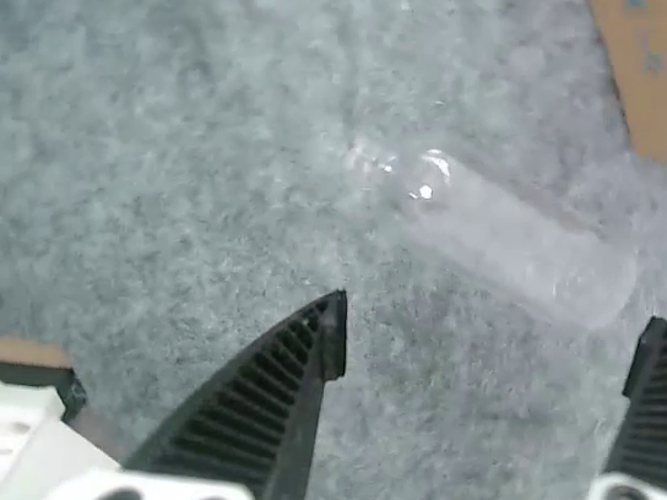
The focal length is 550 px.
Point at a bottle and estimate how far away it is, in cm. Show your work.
Pixel: (527, 249)
Edges: (462, 270), (509, 187)
Span in pixels = sqrt((509 - 462)**2 + (270 - 187)**2) = 95 px
Physical span ~ 3.9 cm
Depth = focal length * physical span / span in pixels = 550 * 3.9 / 95 = 22.6 cm
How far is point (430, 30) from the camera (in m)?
0.199
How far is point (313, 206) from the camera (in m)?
0.202
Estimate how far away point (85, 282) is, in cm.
18.7
